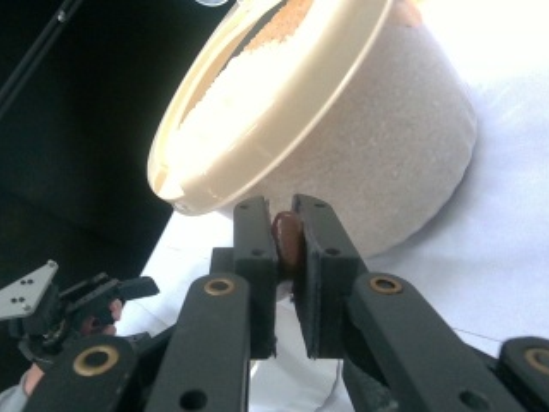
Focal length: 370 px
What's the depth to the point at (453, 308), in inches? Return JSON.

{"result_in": 8.4}

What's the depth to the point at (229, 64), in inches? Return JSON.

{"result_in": 11.4}

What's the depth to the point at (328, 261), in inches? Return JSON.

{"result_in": 3.1}

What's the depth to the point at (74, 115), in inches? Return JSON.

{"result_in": 43.4}

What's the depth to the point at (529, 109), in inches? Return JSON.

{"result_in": 9.4}

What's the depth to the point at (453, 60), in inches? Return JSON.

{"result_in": 12.1}

